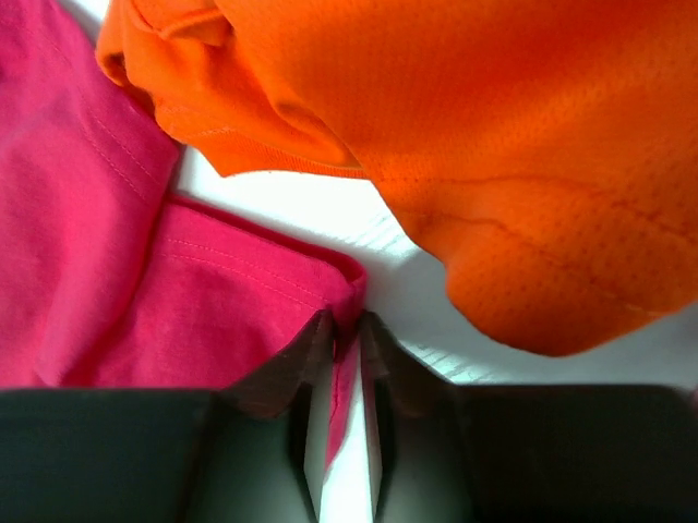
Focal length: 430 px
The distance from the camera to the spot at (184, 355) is 165 millimeters.
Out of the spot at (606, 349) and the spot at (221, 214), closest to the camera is the spot at (606, 349).
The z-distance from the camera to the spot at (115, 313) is 167 millimeters.
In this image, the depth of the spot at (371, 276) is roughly 147 millimeters.
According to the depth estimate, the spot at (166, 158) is 155 millimeters from the camera.
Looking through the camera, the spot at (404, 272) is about 142 millimeters away.
